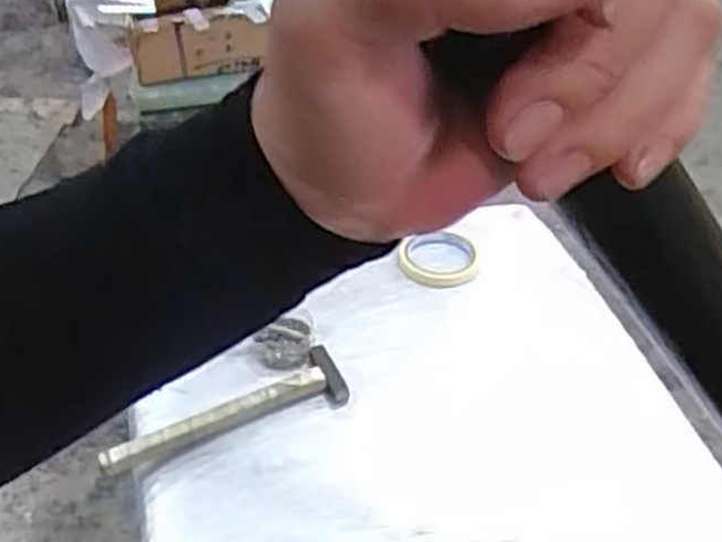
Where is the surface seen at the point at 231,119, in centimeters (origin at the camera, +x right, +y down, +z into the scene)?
(-3.4, -4.0, 22.6)

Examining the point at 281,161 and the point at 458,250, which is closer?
the point at 281,161

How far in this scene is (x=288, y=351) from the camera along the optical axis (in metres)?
0.889

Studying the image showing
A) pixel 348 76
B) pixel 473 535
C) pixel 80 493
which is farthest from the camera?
pixel 80 493

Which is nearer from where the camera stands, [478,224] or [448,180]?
[448,180]

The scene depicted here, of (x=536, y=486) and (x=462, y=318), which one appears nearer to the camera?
(x=536, y=486)

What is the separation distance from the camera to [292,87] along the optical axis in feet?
0.566

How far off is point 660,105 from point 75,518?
1563mm

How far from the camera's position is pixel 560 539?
74.8 centimetres

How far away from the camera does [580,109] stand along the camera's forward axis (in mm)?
171

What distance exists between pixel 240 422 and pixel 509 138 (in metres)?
0.699

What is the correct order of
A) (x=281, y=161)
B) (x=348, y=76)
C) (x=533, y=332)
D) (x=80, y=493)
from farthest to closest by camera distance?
(x=80, y=493) > (x=533, y=332) > (x=281, y=161) > (x=348, y=76)

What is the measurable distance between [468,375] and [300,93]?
0.743 meters

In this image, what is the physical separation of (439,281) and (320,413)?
0.223 metres

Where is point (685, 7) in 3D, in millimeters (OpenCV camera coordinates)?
(66, -53, 171)

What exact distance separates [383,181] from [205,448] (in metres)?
0.666

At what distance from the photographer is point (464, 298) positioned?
3.190 feet

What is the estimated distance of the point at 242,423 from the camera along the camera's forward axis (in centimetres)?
83.1

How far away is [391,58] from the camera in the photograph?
0.517ft

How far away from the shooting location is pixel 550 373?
2.905ft

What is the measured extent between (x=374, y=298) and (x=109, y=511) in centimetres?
84.0

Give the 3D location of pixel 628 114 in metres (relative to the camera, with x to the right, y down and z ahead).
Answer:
(0.055, -0.032, 0.176)

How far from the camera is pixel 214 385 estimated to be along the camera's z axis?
0.877 metres
